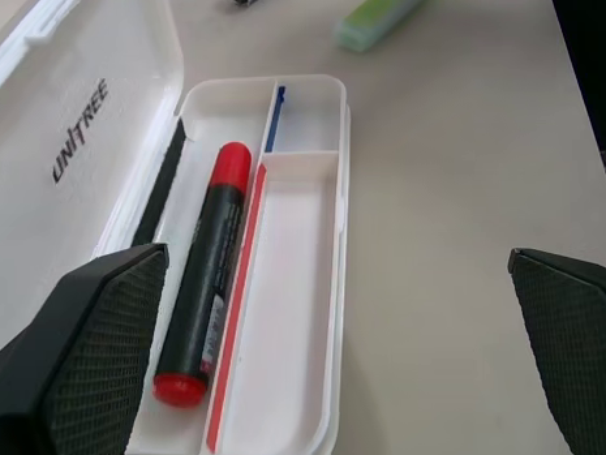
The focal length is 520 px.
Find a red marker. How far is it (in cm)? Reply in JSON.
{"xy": [185, 366], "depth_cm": 16.9}
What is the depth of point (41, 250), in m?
0.162
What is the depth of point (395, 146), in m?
0.254
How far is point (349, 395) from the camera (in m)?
0.176
